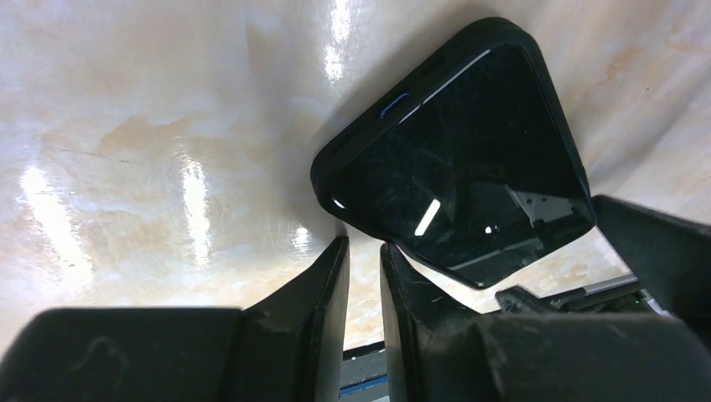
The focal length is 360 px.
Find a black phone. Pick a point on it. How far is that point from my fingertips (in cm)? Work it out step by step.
Where the fingertips would meet: at (361, 248), depth: about 14.9 cm
Black phone: at (450, 172), depth: about 12.5 cm
Forward = object depth - fingertip depth = 12.5 - 14.9 = -2.4 cm
Right of the fingertips: about 3.1 cm
Down from the fingertips: about -2.9 cm
Total distance = sqrt(forward^2 + right^2 + down^2) = sqrt((-2.4)^2 + 3.1^2 + (-2.9)^2) = 4.9 cm
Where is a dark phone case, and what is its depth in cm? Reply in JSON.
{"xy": [492, 33], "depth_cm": 9.4}
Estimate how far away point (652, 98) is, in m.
0.152
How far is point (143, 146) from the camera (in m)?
0.089
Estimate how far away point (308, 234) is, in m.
0.139
